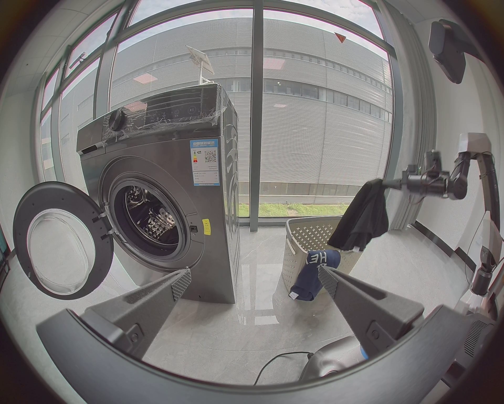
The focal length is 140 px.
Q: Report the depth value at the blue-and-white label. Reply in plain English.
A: The range from the camera to the blue-and-white label is 29.7 cm.
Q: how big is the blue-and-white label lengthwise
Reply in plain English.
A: Physically, the blue-and-white label is about 10.8 cm in length.
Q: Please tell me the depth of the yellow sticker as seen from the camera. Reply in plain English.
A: Relative to the camera, the yellow sticker sits at a depth of 36.7 cm.
